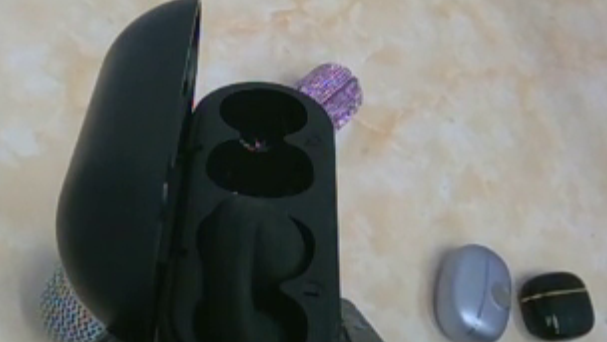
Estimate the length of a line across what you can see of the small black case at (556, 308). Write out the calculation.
True size ≈ 4.3 cm
Edges: (549, 272), (563, 339)
Size in pixels = √((563 - 549)² + (339 - 272)²) = 68 px
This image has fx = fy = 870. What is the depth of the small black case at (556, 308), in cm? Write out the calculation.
Distance = focal length · true size / size in pixels = 870 · 4.3 / 68 = 55.0 cm
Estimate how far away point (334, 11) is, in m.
0.575
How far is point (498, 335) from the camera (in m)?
0.516
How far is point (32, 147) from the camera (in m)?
0.433
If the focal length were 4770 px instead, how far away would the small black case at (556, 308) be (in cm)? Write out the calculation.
Distance = focal length · true size / size in pixels = 4770 · 4.3 / 68 = 301.6 cm
